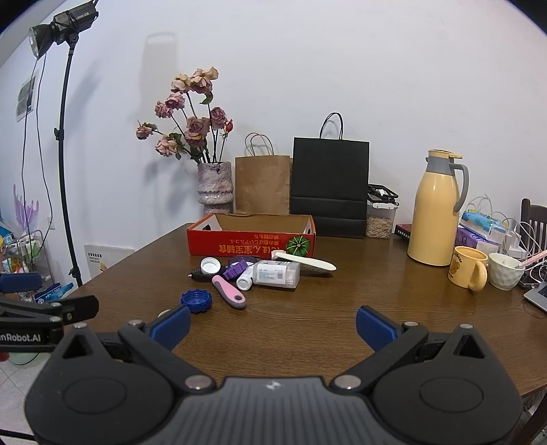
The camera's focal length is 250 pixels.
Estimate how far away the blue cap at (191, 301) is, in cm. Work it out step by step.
Physical size ≈ 5.4 cm
Endpoints: (180, 303), (212, 299)
Size in pixels = √((212 - 180)² + (303 - 299)²) = 32 px
Distance = focal length × physical size / size in pixels = 250 × 5.4 / 32 = 42.2 cm
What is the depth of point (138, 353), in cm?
6.5
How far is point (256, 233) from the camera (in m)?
0.612
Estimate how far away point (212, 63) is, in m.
0.800
